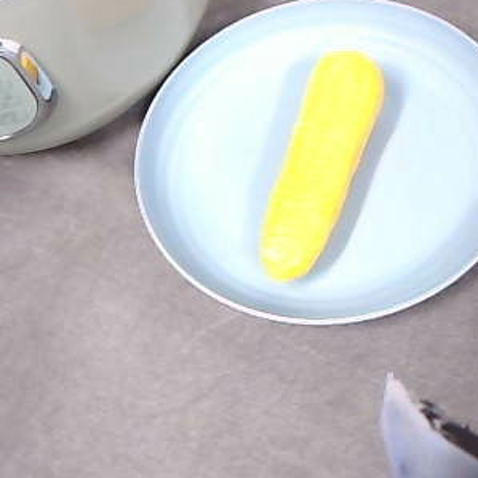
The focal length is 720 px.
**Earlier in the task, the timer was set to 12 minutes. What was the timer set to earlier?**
The timer was set to 12 minutes.

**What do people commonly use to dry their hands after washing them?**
A towel

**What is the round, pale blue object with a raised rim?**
It is a plate.

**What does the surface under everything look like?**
It is a flat, mottled grey-brown surface, like a tabletop or counter.

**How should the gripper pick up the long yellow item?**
Close the jaws gently across its narrow width near the middle, then lift it straight up.

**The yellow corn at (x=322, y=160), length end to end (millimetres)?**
about 130 millimeters

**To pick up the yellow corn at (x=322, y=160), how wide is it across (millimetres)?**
about 36 millimeters

